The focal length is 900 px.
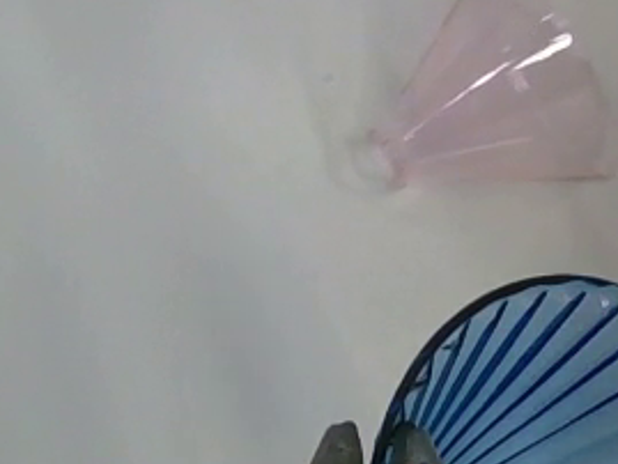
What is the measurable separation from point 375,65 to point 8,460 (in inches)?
11.41

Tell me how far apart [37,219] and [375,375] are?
210mm

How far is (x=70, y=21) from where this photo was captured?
535mm

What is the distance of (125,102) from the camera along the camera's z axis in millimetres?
517

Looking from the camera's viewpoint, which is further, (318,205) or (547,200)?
(318,205)

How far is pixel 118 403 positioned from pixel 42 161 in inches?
5.63

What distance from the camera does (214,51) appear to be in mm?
509

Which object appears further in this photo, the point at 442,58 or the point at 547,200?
the point at 442,58

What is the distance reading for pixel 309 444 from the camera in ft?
1.479

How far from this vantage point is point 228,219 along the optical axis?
48.7 cm

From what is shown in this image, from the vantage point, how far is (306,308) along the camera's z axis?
0.466 m

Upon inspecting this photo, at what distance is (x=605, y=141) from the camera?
17.50 inches

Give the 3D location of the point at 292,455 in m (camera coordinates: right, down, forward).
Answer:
(-0.008, 0.114, 0.452)

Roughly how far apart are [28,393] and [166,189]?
134 millimetres

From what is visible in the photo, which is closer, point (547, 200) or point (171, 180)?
point (547, 200)

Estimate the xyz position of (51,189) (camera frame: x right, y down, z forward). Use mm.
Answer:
(-141, -22, 518)

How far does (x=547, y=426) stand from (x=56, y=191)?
390mm

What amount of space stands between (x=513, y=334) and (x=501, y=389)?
0.013 m

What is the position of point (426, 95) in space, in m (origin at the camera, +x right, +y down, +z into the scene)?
(0.061, -0.070, 0.473)

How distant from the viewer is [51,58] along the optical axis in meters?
0.534

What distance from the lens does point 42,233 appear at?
0.514m
